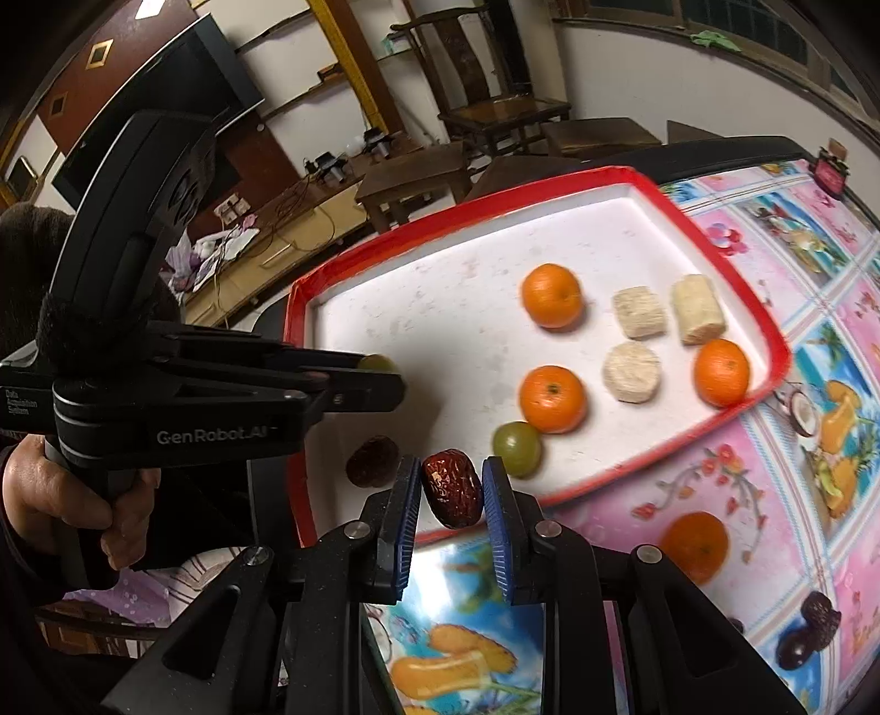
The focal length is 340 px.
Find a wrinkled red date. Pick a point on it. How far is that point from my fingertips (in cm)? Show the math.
Where the fingertips would meet: at (451, 471), depth ≈ 12.9 cm
Wrinkled red date: at (454, 490), depth ≈ 11.2 cm
Forward = object depth − fingertip depth = 11.2 − 12.9 = -1.7 cm
Right of the fingertips ≈ 0.1 cm
Down from the fingertips ≈ 0.2 cm
Distance = √(forward² + right² + down²) = √((-1.7)² + 0.1² + 0.2²) = 1.7 cm
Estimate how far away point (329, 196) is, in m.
1.33
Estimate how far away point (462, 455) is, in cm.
12.1
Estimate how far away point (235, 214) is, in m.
1.53
